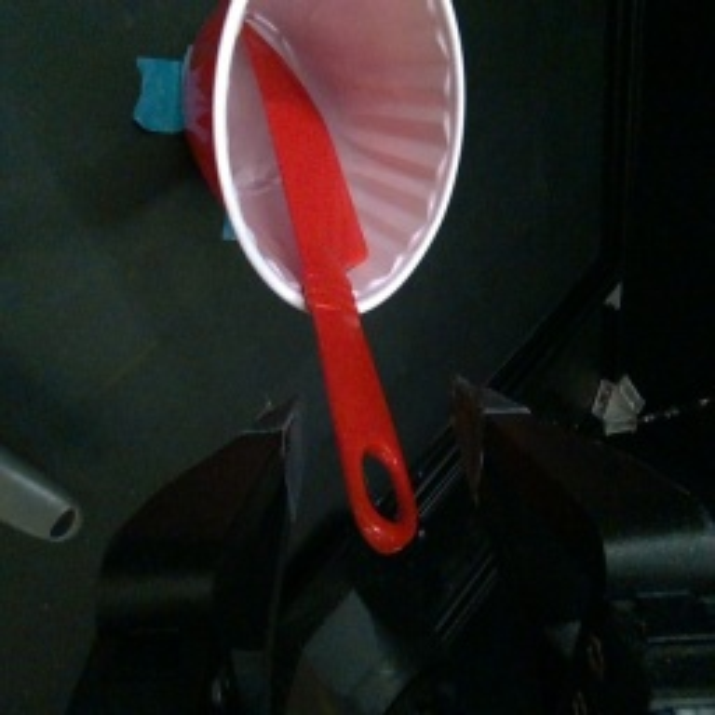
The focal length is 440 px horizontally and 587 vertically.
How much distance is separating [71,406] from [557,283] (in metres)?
0.42

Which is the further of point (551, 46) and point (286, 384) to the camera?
point (551, 46)

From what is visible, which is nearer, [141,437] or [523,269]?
[141,437]

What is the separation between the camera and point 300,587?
1.157 ft

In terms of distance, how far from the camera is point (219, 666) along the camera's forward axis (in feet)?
0.25

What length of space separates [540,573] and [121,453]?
0.737 ft

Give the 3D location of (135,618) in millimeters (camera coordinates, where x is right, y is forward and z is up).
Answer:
(-36, 71, -32)

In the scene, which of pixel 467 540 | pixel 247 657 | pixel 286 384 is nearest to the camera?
pixel 247 657

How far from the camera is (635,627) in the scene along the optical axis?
0.07 meters

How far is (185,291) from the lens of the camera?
0.24 m

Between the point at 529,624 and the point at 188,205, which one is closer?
the point at 529,624

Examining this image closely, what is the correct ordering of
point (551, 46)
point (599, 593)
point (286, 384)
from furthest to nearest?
point (551, 46)
point (286, 384)
point (599, 593)

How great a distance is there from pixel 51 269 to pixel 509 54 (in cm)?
32.4

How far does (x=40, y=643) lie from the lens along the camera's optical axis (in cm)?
24.5

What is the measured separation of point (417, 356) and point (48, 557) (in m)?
0.26

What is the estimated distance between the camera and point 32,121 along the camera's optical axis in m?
0.19

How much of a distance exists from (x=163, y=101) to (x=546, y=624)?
22.8 centimetres

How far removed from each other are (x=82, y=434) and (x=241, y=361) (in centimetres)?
9.0

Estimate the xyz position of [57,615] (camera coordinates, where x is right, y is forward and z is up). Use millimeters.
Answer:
(-170, 247, -110)

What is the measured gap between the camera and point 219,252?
24.8 centimetres

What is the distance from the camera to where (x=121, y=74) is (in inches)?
8.00

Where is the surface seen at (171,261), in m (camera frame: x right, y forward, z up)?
(-0.100, 0.235, 0.039)

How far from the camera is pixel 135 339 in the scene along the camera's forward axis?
0.771 feet
